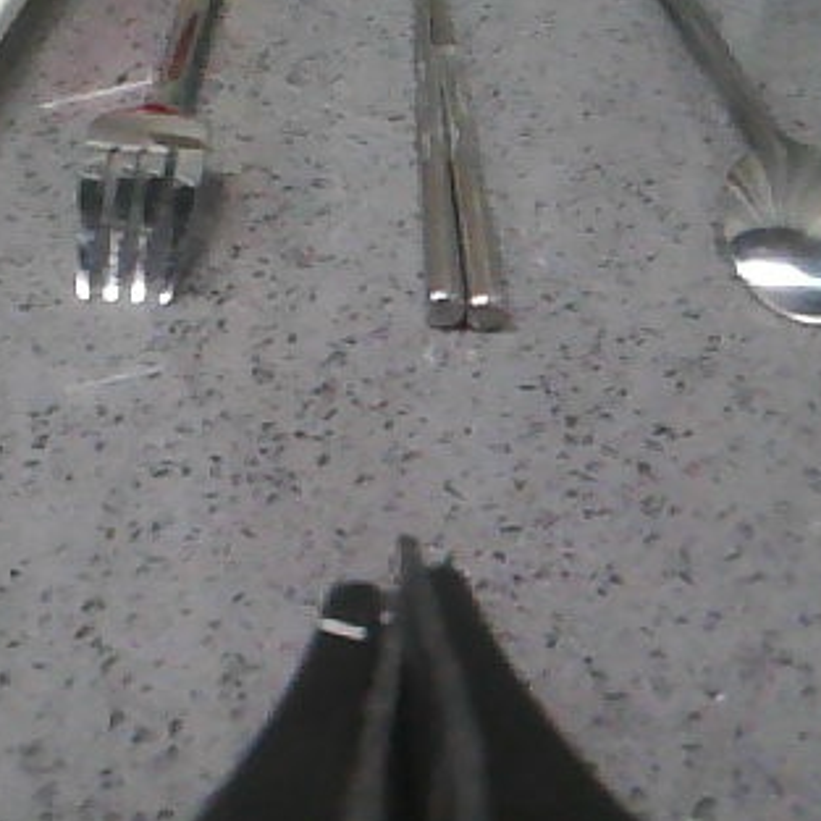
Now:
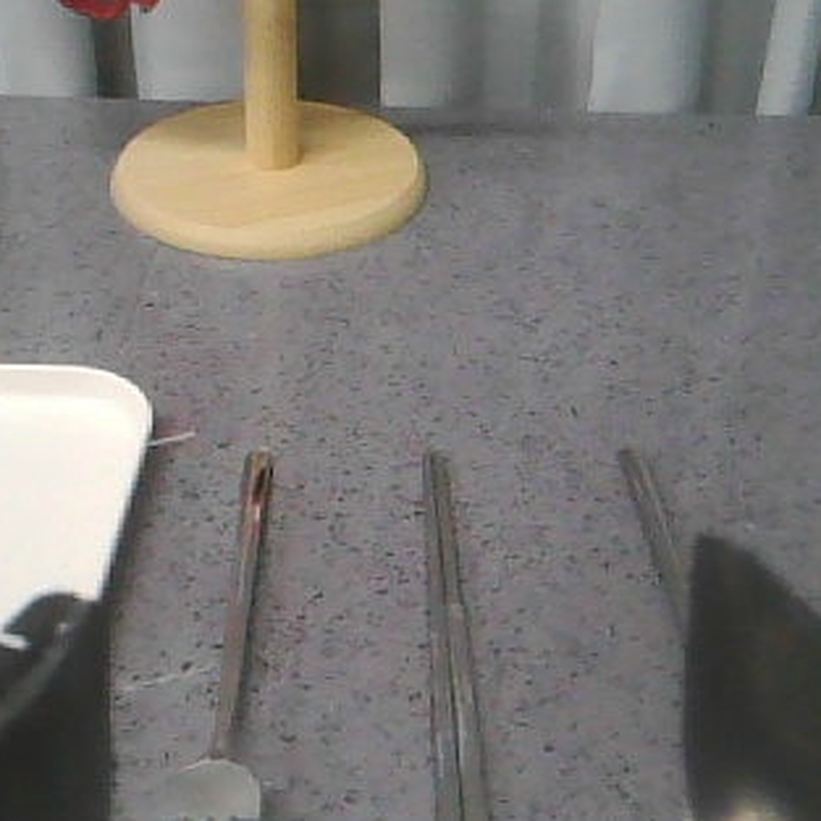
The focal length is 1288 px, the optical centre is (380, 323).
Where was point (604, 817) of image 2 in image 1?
[623, 214]
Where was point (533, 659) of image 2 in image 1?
[539, 100]
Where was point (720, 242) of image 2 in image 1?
out of view
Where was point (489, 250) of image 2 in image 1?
out of view
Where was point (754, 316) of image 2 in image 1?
out of view
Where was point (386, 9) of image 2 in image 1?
out of view
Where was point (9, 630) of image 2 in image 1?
on the gripper
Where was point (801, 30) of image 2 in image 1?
out of view
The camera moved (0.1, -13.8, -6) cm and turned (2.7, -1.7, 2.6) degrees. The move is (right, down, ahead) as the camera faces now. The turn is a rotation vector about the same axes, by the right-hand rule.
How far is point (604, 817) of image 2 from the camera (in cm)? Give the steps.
Match in image 1: (623, 214)
Lens distortion: small
Without the rotation = (623, 214) rotated by (-2.7, 1.7, -2.6) degrees = (658, 263)
Disparity in y = 263 - 817 = -554 px
Pixels from centre = 263 - 323 = -60 px
Depth = (focal length * move down - pixels from centre * move ahead) / disparity = (1288 * (-13.8) - (-60) * (-6)) / (-554) = (-17774.4 - 360) / (-554) = -18134.4 / (-554) = 32.7 cm
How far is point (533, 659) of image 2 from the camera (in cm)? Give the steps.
Match in image 1: (539, 100)
Lens distortion: small
Without the rotation = (539, 100) rotated by (-2.7, 1.7, -2.6) degrees = (568, 153)
Disparity in y = 153 - 659 = -506 px
Pixels from centre = 153 - 323 = -170 px
Depth = (focal length * move down - pixels from centre * move ahead) / disparity = (1288 * (-13.8) - (-170) * (-6)) / (-506) = (-17774.4 - 1020) / (-506) = -18794.4 / (-506) = 37.1 cm
